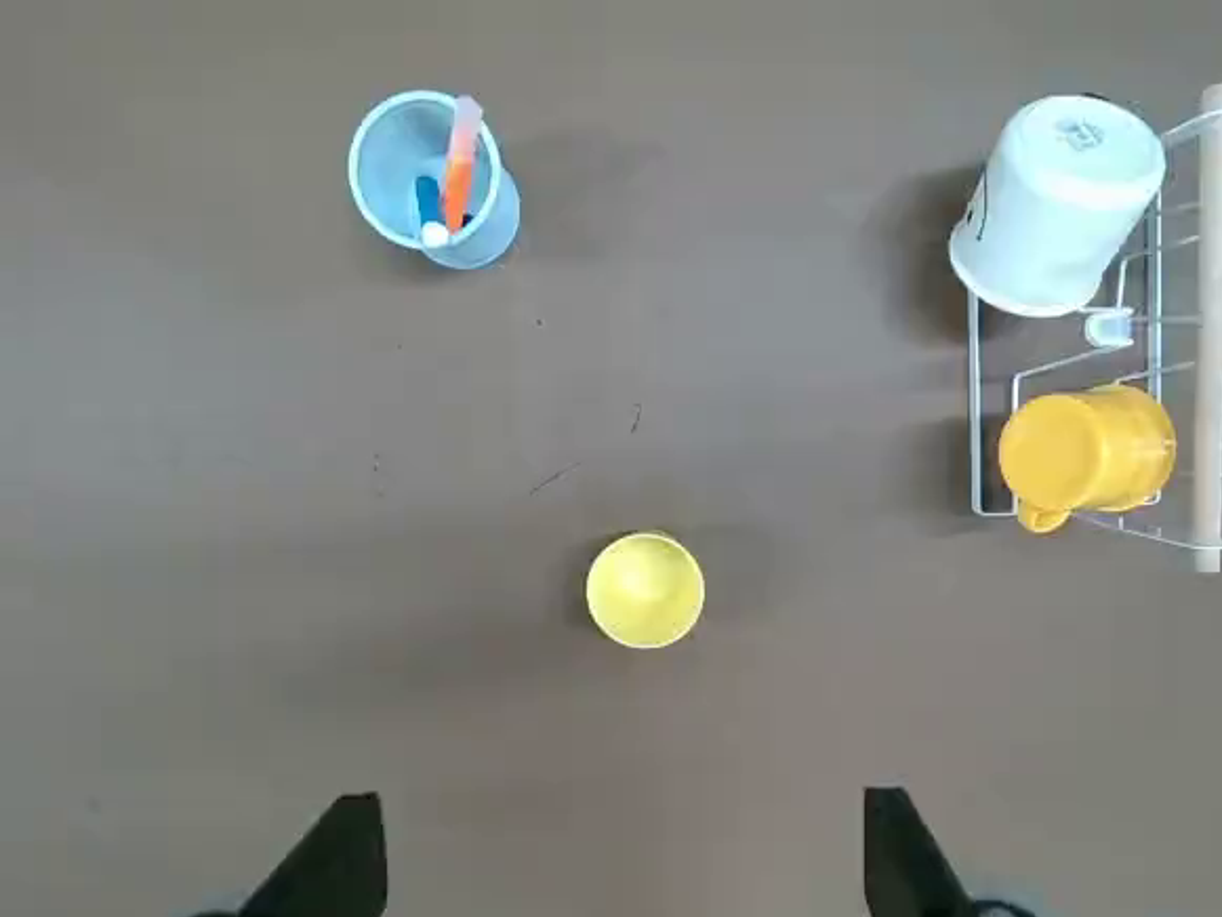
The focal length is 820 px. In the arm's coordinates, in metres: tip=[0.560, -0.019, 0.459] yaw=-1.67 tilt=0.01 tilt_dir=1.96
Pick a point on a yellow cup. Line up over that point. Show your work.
Yellow cup: at (1096, 451)
Spot straight below the gripper: (673, 508)
Offset right in the image ≈ 0.231 m
Offset up in the image ≈ 0.048 m
Image right, in the arm's axes = (cos(yaw), sin(yaw)) = (cos(-1.67), sin(-1.67)) = (-0.099, -0.995)
Image up, in the arm's axes = (-sin(yaw), cos(yaw)) = (0.995, -0.099)
Move = offset right × image right + offset up × image up = 0.231 × (-0.099, -0.995) + 0.048 × (0.995, -0.099) = (0.025, -0.235) m
New position = tip + move = (0.560, -0.019) + (0.025, -0.235) = (0.585, -0.254) m
Length of the move = √(0.025² + (-0.235)²) = 0.236 m
Lined up to begin with (within 0.02 m)? 0.236 ≥ 0.02, so no
